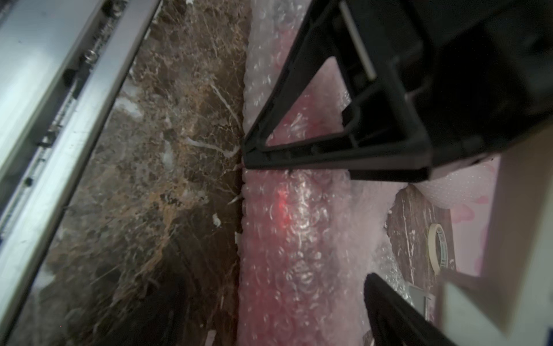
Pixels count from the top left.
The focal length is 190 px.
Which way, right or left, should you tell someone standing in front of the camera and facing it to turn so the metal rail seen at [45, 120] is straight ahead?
right

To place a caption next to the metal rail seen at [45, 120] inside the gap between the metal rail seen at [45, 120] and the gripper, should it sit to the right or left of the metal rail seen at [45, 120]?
right

